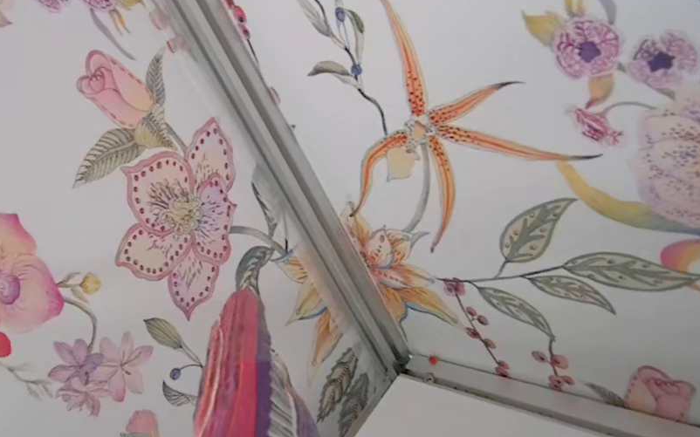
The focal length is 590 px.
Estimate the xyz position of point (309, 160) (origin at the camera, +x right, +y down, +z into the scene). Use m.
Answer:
(-0.049, -0.055, 0.630)

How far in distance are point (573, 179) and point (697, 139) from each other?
7.8cm

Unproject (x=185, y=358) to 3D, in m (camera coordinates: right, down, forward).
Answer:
(-0.168, 0.132, 0.565)

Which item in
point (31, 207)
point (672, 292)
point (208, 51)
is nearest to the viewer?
point (31, 207)

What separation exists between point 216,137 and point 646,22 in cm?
34.7

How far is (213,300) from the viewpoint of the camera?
1.928 feet

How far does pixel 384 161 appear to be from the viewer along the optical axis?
1.883 ft

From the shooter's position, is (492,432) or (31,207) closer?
(31,207)

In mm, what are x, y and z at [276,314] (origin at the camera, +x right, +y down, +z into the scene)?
(-86, 100, 647)

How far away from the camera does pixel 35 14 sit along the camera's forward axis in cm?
45.6

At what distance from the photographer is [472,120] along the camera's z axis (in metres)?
0.497

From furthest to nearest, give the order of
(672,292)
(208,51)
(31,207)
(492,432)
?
(492,432), (208,51), (672,292), (31,207)

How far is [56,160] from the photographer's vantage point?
46.8 centimetres

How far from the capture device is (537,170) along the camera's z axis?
0.496 m

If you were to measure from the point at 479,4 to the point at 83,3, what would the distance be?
31.1cm

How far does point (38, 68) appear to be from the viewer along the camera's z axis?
458 mm

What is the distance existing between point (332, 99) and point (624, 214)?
0.241m

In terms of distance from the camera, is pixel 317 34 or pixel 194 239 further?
pixel 194 239

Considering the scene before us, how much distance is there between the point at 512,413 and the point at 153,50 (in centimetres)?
47.1

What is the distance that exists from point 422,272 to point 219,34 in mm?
300

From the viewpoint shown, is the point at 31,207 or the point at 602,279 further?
the point at 602,279

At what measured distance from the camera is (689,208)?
45.4 cm

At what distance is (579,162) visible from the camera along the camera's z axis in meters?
0.474
